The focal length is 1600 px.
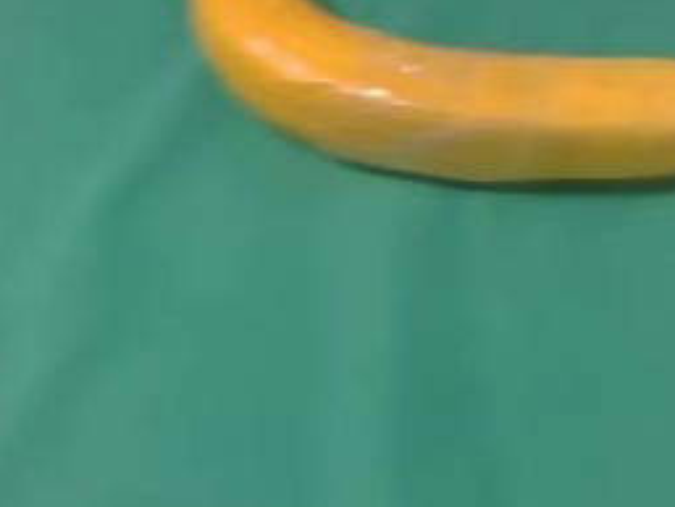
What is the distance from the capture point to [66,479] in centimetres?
40.8

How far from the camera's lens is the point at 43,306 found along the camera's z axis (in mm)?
443

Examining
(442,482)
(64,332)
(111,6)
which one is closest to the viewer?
(442,482)

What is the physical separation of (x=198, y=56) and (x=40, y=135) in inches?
2.19

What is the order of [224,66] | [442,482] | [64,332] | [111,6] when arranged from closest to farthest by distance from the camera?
[442,482] < [64,332] < [224,66] < [111,6]

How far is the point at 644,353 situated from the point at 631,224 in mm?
44

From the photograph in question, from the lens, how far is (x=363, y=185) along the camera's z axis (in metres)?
0.46

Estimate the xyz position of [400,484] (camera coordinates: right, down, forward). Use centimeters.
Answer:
(1.6, 5.8, 40.1)

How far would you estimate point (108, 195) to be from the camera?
46.7cm

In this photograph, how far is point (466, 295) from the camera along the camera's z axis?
0.44m

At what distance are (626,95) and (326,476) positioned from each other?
0.13 meters

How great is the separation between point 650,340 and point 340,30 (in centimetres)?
12.6

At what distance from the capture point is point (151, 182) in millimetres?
469

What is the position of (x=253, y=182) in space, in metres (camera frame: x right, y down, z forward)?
(-0.025, -0.021, 0.467)

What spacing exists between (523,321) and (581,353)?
0.058 feet

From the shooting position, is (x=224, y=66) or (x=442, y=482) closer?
(x=442, y=482)

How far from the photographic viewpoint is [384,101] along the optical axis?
44.4cm

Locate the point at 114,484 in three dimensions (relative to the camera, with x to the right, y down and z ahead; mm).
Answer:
(-56, 58, 406)

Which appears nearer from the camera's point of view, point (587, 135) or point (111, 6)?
point (587, 135)

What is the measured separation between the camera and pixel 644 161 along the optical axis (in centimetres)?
44.3

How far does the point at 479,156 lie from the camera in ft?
1.46

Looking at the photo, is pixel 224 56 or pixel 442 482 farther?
pixel 224 56

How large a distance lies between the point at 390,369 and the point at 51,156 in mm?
129
